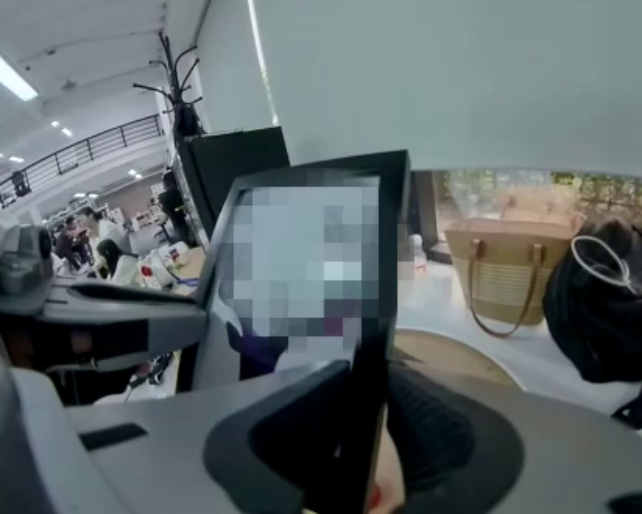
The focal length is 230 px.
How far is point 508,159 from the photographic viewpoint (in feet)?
1.41

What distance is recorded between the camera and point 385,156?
12.9 centimetres

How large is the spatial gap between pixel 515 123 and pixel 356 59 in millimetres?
572

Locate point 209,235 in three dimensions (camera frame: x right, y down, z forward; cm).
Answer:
(-38.7, -6.8, 80.3)

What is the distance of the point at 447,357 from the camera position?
48.6cm

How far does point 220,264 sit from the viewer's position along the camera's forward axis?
6.75 inches

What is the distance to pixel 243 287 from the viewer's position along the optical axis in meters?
0.16

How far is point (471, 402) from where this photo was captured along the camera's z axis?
0.06 metres

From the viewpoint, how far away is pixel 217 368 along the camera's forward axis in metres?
0.15

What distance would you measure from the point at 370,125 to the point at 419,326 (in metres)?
0.69

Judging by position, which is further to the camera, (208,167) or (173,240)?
(173,240)

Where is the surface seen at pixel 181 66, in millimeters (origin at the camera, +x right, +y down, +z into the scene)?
(-1620, -1991, 1999)

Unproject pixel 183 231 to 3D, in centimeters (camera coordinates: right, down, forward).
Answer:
(-147.8, -25.3, 241.9)

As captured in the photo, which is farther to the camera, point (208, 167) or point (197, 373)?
point (208, 167)

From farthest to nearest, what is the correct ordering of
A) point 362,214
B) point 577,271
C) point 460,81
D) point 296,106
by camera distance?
point 296,106 → point 460,81 → point 577,271 → point 362,214

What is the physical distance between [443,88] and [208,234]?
2.818 feet

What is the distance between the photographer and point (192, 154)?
2.306ft

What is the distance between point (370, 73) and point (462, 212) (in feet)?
2.40

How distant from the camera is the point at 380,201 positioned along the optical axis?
125 mm

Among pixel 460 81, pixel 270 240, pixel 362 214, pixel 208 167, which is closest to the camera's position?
pixel 362 214

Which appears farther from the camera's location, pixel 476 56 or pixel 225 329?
pixel 476 56

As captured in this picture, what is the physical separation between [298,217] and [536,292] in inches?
23.26

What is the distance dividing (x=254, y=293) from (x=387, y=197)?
0.10 meters
